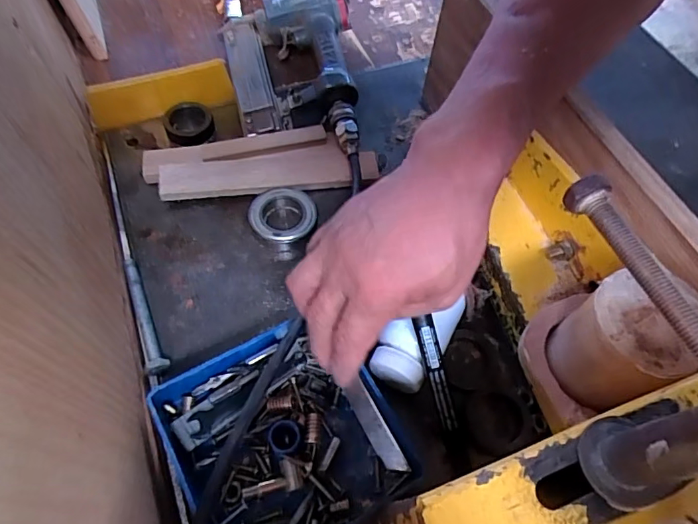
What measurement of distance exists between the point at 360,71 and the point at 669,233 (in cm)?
36.6

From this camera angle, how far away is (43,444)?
0.185 meters

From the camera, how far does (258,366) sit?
1.150 feet

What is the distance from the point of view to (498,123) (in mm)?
269

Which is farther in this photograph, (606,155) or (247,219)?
(247,219)

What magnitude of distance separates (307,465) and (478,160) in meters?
0.222

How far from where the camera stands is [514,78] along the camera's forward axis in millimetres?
272

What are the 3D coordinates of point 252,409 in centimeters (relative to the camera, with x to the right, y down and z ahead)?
(-6.1, 9.3, 30.5)

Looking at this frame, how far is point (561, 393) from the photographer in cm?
31.1

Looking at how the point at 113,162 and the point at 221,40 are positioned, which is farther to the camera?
the point at 221,40

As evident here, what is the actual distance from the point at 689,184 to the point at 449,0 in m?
0.307

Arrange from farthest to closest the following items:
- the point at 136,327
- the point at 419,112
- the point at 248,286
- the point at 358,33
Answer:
the point at 358,33 > the point at 419,112 > the point at 248,286 > the point at 136,327

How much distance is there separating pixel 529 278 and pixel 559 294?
0.94 inches

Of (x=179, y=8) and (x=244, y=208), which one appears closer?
(x=244, y=208)

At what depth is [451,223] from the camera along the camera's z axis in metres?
0.267

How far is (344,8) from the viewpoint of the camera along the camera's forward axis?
1.725ft

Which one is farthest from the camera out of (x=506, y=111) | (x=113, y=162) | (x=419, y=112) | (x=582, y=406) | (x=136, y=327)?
(x=419, y=112)

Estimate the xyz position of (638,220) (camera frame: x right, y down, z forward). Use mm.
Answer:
(185, -26, 310)

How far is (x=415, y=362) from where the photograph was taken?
0.338 metres

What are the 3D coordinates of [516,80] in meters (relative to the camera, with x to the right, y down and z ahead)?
(0.093, -0.101, 0.271)

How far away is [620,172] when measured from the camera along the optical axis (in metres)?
0.317

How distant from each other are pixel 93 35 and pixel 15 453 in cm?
46.5

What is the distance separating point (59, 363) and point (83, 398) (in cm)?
2.4
